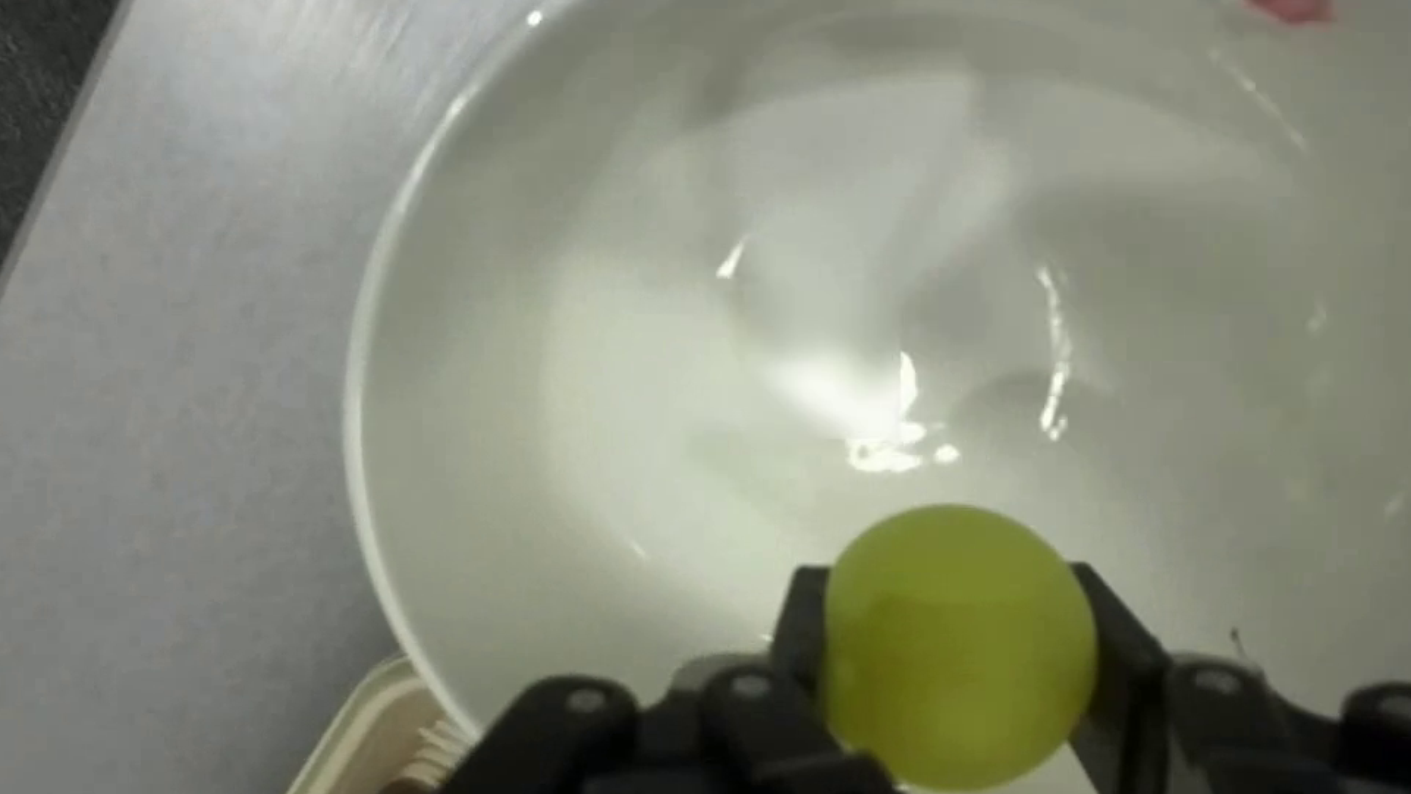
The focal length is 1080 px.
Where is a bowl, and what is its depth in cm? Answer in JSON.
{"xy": [610, 386], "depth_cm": 20.9}
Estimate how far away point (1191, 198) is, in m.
0.188
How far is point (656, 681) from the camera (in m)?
0.213
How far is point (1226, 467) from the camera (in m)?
0.206
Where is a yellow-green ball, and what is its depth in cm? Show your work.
Pixel: (961, 681)
Endpoints: (959, 505), (959, 791)
Size in the image = 791 - 505 = 286 px
Real size ≈ 4.1 cm
Distance = focal length * real size / size in the image = 1080 * 4.1 / 286 = 15.5 cm
